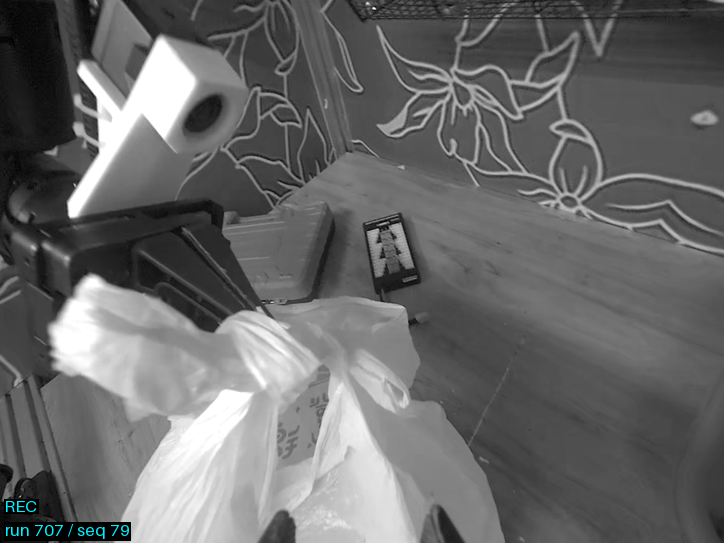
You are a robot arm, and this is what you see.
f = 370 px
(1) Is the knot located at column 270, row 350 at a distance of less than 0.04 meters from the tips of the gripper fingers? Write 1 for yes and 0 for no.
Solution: 0
